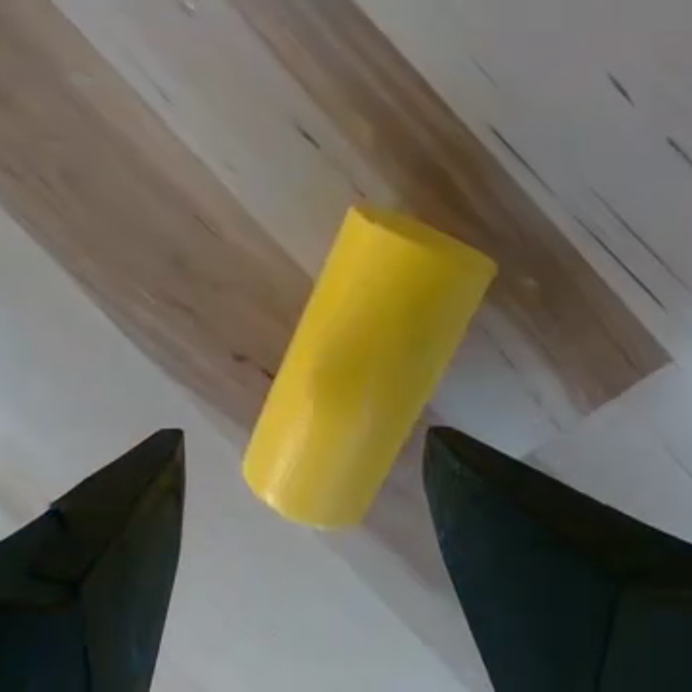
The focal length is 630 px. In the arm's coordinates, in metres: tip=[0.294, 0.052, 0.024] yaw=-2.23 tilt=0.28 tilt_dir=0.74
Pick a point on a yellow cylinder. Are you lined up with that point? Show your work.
Yellow cylinder: at (368, 366)
Where the gripper would land: (324, 434)
Offset right in the picture ~ 0.008 m
Offset up in the picture ~ 0.015 m
Picture right, in the arm's axes = (cos(yaw), sin(yaw)) = (cos(-2.23), sin(-2.23)) = (-0.612, -0.790)
Picture up, in the arm's axes = (-sin(yaw), cos(yaw)) = (0.790, -0.612)
Move = offset right * picture right + offset up * picture up = 0.008 * (-0.612, -0.790) + 0.015 * (0.790, -0.612) = (0.007, -0.015) m
New position = tip + move = (0.294, 0.052) + (0.007, -0.015) = (0.301, 0.037) m
Distance to move = sqrt(0.007**2 + (-0.015)**2) = 0.017 m
Lined up (within 0.02 m)? 0.017 < 0.02, so yes
